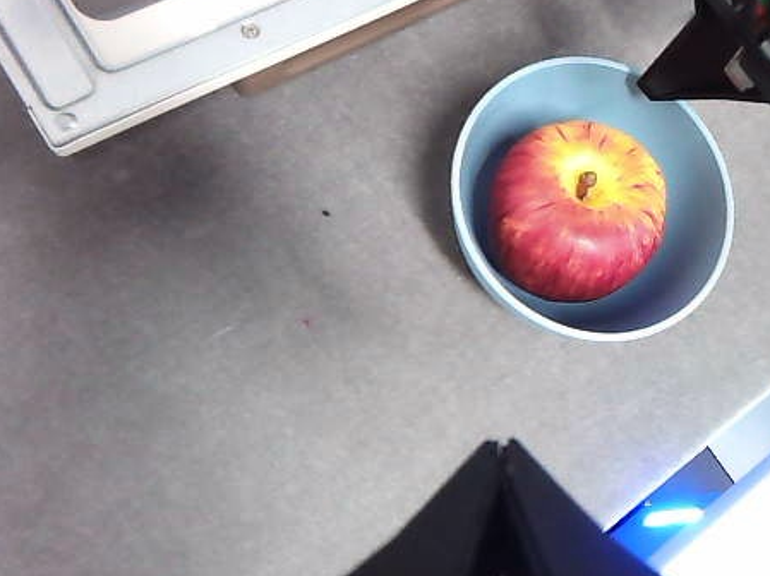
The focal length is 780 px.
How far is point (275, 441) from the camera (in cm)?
31.7
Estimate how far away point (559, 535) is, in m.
0.095
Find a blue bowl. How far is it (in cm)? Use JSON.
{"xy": [561, 88], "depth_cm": 34.0}
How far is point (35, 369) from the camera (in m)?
0.301
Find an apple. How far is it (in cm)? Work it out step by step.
Location: (577, 191)
Endpoints: (578, 120), (578, 300)
Span in pixels = 300 - 120 = 180 px
Physical span: about 7.3 cm
Depth = focal length * physical span / span in pixels = 780 * 7.3 / 180 = 31.6 cm
